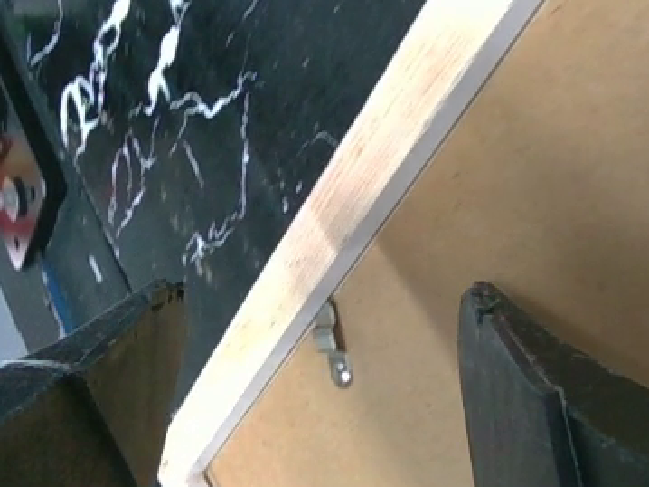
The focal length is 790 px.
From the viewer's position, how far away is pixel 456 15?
0.138 metres

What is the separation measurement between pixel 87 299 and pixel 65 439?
0.882ft

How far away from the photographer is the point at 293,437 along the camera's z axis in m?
0.215

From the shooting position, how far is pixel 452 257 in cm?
15.8

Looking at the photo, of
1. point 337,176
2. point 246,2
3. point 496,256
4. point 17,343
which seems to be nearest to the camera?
point 496,256

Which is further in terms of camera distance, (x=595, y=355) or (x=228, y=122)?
(x=228, y=122)

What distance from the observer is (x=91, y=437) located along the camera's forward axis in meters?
0.098

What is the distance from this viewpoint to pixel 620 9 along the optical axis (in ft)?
0.397

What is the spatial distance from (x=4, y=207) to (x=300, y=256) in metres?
0.249

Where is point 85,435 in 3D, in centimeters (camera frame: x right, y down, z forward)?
(-2.8, 2.3, 9.6)

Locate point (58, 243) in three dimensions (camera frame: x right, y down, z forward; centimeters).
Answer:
(-12.1, 0.0, 36.2)

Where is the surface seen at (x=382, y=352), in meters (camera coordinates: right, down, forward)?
(0.013, 0.025, 0.181)

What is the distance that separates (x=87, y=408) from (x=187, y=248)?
0.557 feet

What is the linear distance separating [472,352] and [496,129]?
0.043 meters

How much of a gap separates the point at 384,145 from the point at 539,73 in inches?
1.44

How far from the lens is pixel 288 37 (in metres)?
0.203

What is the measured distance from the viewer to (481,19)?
5.27 inches

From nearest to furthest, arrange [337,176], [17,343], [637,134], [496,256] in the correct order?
[637,134], [496,256], [337,176], [17,343]

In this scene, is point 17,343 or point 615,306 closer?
point 615,306

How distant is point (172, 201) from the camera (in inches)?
10.49

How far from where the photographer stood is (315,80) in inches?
7.78

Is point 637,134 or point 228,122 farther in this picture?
point 228,122

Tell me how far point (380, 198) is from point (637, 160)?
0.183ft
